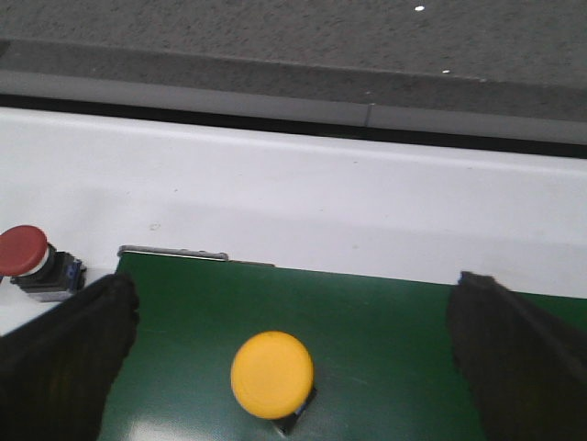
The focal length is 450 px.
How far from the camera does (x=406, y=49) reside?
37.1cm

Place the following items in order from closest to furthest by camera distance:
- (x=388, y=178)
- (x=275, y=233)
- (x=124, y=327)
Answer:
(x=124, y=327) < (x=275, y=233) < (x=388, y=178)

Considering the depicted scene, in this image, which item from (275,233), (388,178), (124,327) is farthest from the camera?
(388,178)

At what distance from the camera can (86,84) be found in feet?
1.347

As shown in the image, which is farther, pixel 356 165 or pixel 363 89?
pixel 356 165

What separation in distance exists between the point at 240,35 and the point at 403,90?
14.3 cm

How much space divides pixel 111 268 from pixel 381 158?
256 mm

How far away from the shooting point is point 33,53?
1.248 ft

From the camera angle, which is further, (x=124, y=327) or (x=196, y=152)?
(x=196, y=152)

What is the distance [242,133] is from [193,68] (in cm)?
8.2

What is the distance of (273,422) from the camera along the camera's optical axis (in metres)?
0.257

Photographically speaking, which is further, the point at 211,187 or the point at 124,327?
the point at 211,187

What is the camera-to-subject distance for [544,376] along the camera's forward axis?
0.071 m

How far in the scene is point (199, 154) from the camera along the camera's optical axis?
0.421 meters

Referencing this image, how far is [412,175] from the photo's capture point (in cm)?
41.6

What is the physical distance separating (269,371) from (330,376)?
0.069 meters

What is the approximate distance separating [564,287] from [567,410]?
349 mm

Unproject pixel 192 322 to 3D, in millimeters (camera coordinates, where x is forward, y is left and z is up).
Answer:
(282, 64, -76)

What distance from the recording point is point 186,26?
37.2cm

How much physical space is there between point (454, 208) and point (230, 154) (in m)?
0.208

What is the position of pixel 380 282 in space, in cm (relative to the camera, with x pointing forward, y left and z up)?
(29.7, -5.7, -5.4)

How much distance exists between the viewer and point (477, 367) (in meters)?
0.090

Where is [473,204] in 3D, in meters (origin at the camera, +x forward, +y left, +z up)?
(0.399, -0.159, -0.004)
